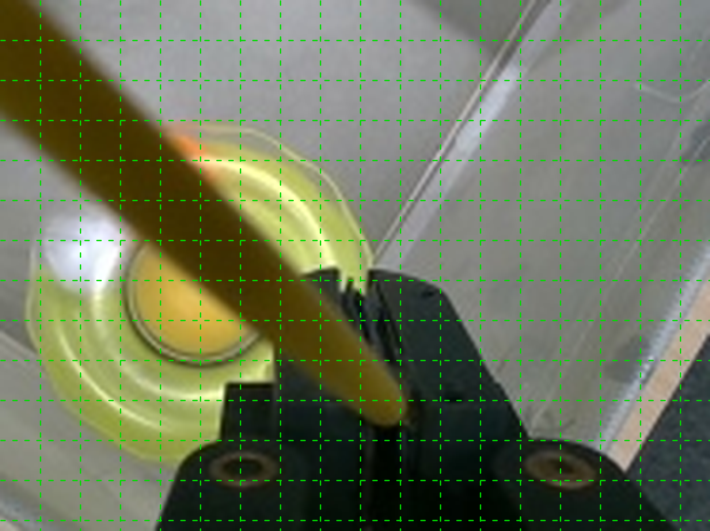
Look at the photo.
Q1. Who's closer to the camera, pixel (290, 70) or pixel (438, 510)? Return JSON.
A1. {"result": "pixel (438, 510)"}

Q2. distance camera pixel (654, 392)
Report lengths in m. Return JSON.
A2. {"result_m": 0.400}

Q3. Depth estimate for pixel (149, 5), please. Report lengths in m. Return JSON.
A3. {"result_m": 0.339}

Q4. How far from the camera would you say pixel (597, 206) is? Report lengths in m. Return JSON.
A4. {"result_m": 0.237}

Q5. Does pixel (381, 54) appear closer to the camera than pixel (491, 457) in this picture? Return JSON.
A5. {"result": false}

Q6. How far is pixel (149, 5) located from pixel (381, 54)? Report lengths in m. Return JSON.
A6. {"result_m": 0.101}

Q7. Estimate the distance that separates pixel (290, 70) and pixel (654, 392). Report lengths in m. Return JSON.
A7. {"result_m": 0.226}

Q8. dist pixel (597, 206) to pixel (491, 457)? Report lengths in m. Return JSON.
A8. {"result_m": 0.169}

